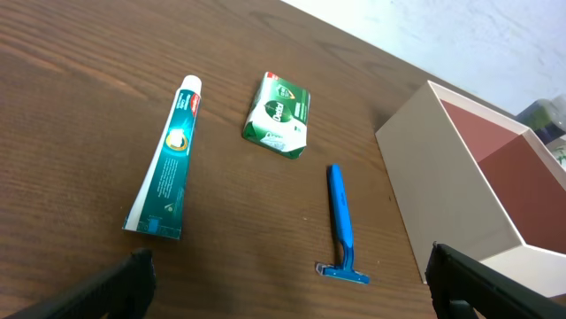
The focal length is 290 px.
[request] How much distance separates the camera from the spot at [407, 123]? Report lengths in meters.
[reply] 0.326
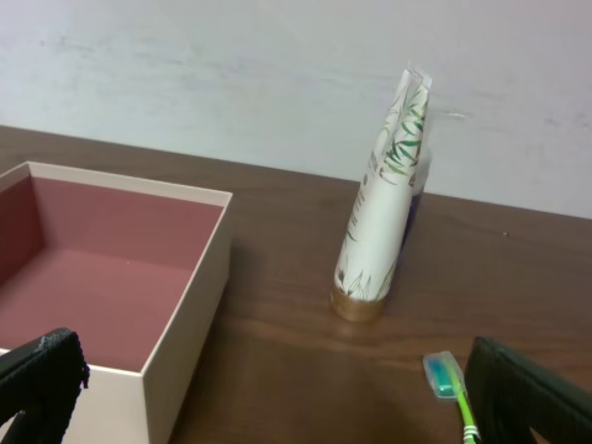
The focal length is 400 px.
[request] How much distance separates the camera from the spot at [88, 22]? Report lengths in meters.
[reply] 0.547
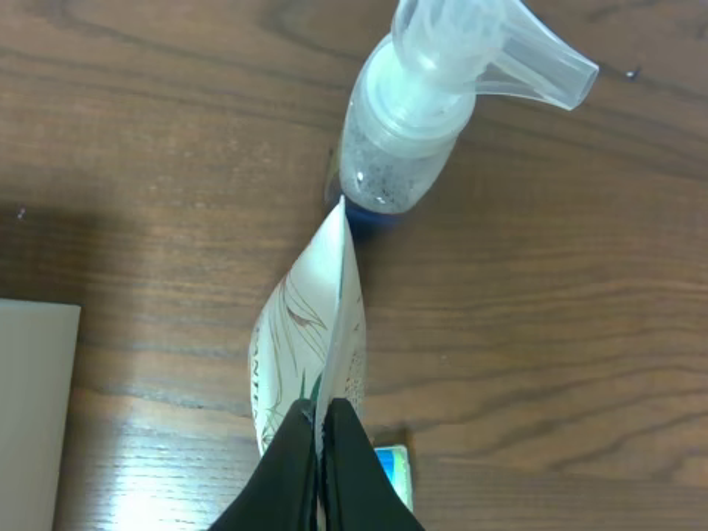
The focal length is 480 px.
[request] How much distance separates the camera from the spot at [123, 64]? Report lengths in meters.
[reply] 0.277
